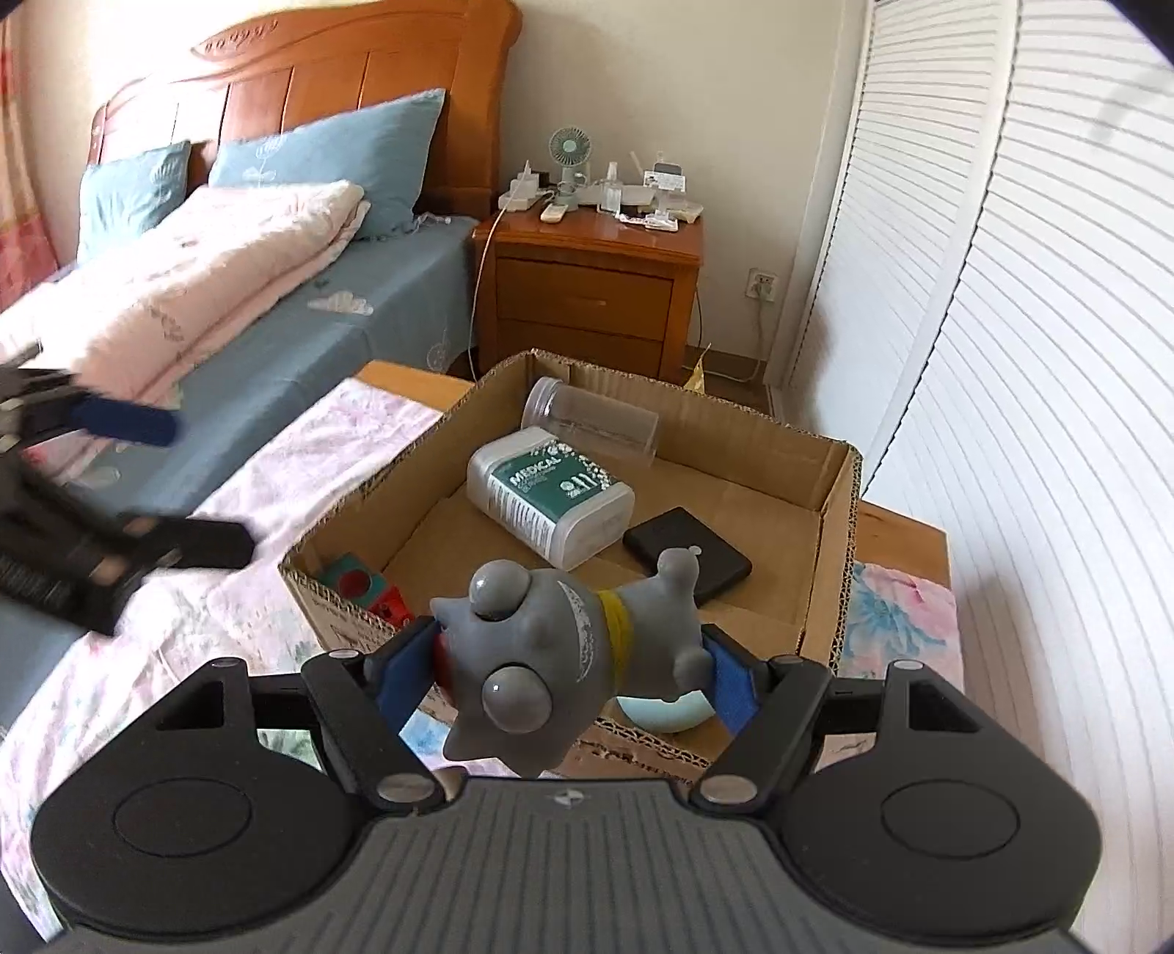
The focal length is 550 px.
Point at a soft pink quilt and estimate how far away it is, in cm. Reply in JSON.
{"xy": [205, 271], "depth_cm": 67.6}
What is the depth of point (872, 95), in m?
0.811
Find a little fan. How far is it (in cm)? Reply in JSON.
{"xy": [569, 158], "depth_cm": 107.4}
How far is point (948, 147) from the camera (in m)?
0.505
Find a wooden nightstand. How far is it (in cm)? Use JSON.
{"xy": [587, 279], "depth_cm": 105.9}
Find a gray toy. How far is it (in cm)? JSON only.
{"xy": [557, 652], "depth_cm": 11.3}
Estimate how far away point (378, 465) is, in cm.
40.1
